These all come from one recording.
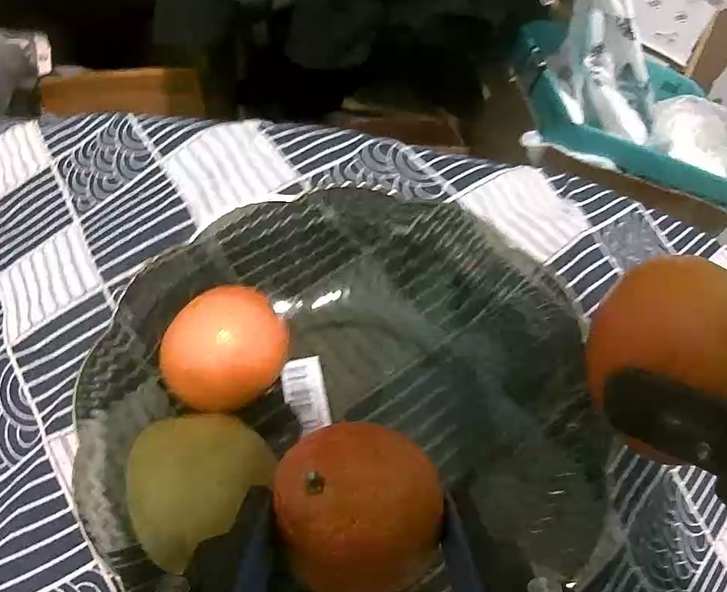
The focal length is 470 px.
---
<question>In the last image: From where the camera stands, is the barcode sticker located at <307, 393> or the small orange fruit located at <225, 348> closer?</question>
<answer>The small orange fruit.</answer>
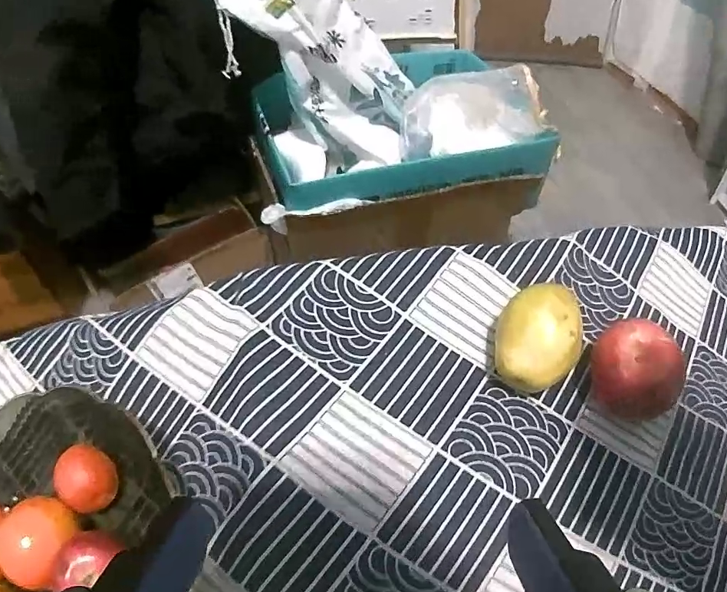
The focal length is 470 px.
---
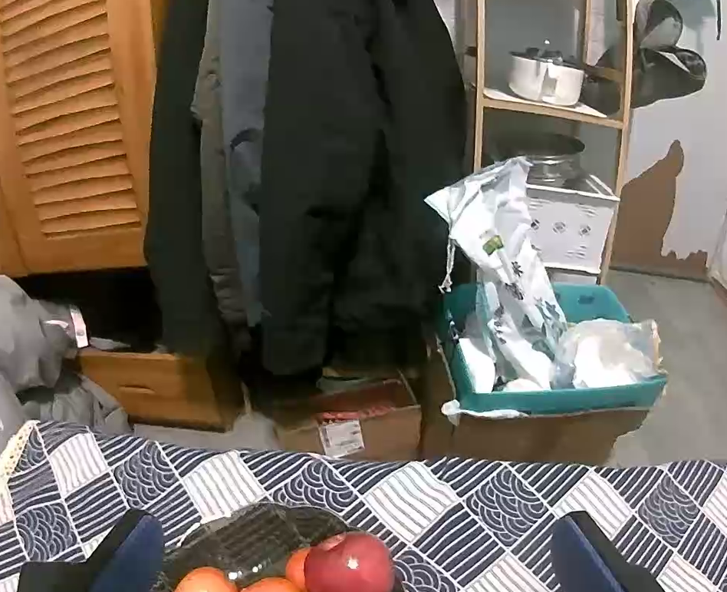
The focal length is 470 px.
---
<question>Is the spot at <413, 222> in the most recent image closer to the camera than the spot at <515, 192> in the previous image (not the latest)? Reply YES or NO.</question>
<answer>NO.</answer>
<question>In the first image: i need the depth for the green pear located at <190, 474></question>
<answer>14.9 cm.</answer>
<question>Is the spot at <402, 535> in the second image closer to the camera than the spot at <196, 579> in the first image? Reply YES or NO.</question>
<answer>NO.</answer>
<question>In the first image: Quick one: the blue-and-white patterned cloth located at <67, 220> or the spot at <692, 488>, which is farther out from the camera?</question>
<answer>The blue-and-white patterned cloth located at <67, 220>.</answer>
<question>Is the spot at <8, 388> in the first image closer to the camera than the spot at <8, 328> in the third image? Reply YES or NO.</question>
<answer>YES.</answer>
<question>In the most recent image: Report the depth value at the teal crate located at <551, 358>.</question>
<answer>69.2 cm.</answer>
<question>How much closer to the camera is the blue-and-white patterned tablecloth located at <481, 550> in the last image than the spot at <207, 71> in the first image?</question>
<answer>26.0 cm.</answer>
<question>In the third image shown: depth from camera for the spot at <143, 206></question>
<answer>71.7 cm.</answer>
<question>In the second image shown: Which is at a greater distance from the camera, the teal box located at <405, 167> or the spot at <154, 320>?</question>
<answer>The teal box located at <405, 167>.</answer>
